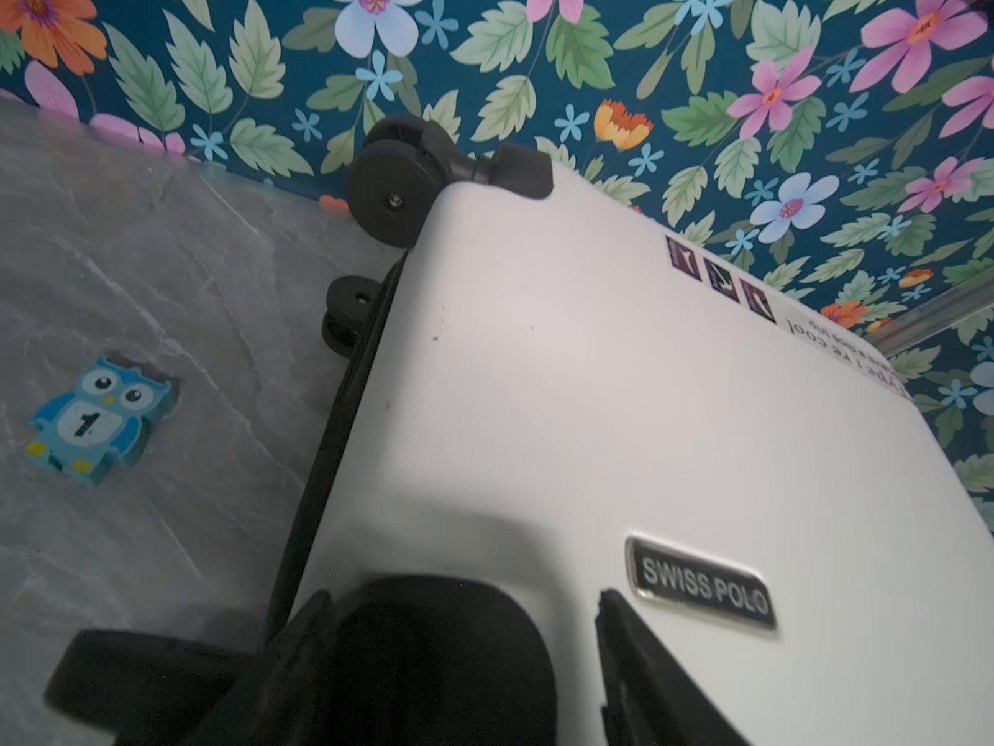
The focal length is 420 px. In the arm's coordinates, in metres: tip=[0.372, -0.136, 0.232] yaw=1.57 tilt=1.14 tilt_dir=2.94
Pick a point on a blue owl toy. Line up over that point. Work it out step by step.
Blue owl toy: at (91, 421)
Going straight down, the gripper lands at: (472, 619)
Gap right in the image ≈ -0.169 m
Gap up in the image ≈ 0.121 m
Image right, in the arm's axes = (cos(yaw), sin(yaw)) = (cos(1.57), sin(1.57)) = (0.001, 1.000)
Image up, in the arm's axes = (-sin(yaw), cos(yaw)) = (-1.000, 0.001)
Move = gap right · image right + gap up · image up = -0.169 · (0.001, 1.000) + 0.121 · (-1.000, 0.001) = (-0.121, -0.169) m
Goal = tip + move = (0.372, -0.136) + (-0.121, -0.169) = (0.251, -0.305) m
Distance to move = √((-0.121)² + (-0.169)²) = 0.208 m
Lined up before the move (within 0.02 m)? 0.208 ≥ 0.02, so no
